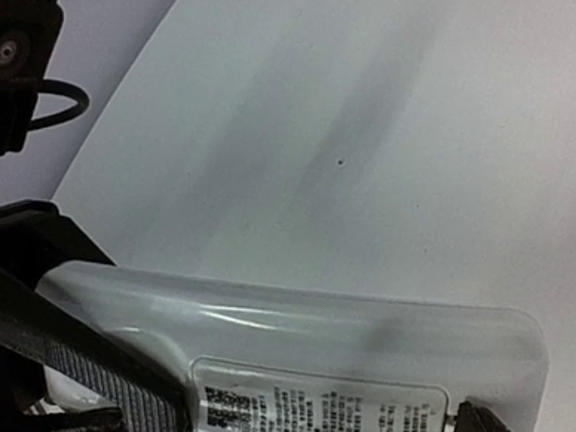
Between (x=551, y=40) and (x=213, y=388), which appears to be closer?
(x=213, y=388)

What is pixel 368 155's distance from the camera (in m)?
0.350

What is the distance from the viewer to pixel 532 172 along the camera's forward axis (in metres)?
0.282

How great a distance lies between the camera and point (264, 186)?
391 mm

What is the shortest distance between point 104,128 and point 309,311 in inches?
20.15

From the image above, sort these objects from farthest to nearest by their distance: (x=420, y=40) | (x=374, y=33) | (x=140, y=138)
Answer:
(x=140, y=138) → (x=374, y=33) → (x=420, y=40)

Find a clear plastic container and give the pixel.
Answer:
(316, 364)

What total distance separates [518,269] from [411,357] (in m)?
0.199

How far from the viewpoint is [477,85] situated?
1.057 ft

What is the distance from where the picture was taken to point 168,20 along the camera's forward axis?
574 mm

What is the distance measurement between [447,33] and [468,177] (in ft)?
0.397

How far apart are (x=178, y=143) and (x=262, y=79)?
0.100 meters

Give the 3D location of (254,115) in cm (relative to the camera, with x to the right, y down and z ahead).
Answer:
(-2.8, -8.6, 42.7)

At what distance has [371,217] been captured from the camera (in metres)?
0.332

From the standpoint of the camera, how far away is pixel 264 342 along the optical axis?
0.354 feet

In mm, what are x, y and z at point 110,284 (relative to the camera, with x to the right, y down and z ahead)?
(-45, 18, 123)

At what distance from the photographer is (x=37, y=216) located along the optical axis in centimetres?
15.6

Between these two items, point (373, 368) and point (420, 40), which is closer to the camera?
point (373, 368)
